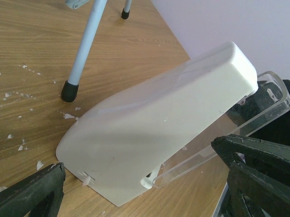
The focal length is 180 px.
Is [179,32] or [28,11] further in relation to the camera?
[179,32]

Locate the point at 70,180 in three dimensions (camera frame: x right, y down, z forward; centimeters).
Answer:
(-8.3, 7.9, 19.9)

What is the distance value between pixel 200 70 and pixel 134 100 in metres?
0.055

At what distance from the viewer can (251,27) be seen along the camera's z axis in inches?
21.75

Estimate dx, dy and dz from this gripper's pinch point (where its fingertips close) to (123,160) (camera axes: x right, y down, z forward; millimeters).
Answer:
(-20, 13, 70)

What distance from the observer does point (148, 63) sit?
43.3 centimetres

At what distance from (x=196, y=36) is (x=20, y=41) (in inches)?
22.76

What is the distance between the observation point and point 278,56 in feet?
1.754

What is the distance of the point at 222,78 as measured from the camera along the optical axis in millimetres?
108

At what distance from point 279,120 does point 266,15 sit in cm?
51.6

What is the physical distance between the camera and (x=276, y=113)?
5.22 inches

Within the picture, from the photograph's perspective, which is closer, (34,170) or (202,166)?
(34,170)

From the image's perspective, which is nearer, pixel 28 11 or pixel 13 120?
pixel 13 120

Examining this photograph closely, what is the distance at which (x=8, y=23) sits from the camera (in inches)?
9.60

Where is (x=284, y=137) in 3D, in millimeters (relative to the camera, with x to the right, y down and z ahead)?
(132, 25, 166)

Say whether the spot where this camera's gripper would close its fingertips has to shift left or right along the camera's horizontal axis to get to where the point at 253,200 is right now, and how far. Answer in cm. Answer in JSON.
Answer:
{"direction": "right", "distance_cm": 4.4}

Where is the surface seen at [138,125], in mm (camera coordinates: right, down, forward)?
(-4, 11, 139)

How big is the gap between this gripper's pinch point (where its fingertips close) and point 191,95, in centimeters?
5.8

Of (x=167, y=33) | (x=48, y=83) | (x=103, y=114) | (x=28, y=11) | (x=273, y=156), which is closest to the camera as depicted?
(x=273, y=156)

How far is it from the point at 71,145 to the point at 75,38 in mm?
221

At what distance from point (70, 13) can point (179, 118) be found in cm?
33.2

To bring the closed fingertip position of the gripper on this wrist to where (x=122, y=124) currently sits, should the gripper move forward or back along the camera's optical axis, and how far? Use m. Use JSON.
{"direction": "forward", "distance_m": 0.048}

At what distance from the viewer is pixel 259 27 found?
54.1 cm

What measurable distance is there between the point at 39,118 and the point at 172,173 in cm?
16.5

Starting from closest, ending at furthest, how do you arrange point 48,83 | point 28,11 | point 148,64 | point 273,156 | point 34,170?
point 273,156, point 34,170, point 48,83, point 28,11, point 148,64

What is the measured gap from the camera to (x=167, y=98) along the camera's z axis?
0.123 metres

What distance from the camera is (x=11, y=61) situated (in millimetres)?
221
